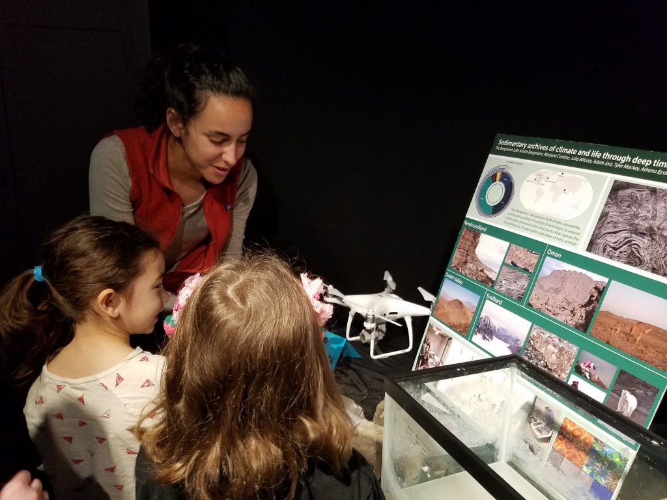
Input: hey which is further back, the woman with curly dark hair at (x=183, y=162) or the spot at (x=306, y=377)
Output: The woman with curly dark hair at (x=183, y=162)
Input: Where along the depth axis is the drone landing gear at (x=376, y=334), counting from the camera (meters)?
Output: About 1.296 meters
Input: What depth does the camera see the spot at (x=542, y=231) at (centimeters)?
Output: About 93.8 centimeters
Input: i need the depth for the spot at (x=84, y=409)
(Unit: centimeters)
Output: About 82.2 centimeters
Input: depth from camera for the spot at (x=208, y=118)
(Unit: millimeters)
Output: About 976 millimeters
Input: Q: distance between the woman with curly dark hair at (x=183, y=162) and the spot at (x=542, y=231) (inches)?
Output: About 26.9 inches
